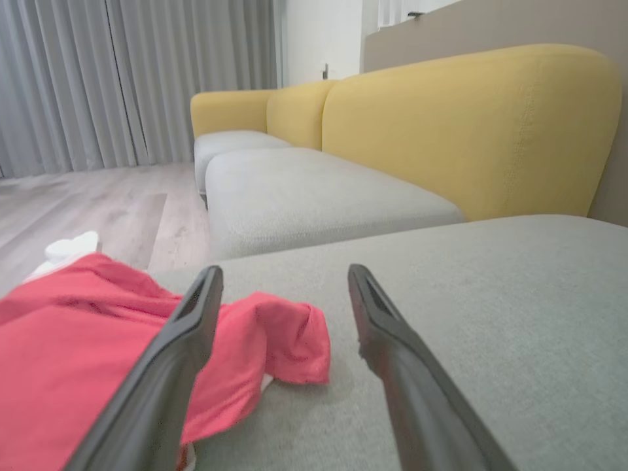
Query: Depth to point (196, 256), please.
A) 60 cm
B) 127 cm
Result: B
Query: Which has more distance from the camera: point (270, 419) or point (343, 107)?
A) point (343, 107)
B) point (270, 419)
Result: A
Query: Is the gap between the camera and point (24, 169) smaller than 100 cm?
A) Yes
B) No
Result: B
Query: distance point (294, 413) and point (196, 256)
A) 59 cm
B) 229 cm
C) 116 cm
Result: C
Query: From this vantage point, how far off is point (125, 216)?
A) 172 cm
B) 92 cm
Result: A
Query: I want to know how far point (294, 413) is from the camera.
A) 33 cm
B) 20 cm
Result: B
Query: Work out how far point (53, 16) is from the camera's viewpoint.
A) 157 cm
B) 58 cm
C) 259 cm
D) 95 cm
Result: C
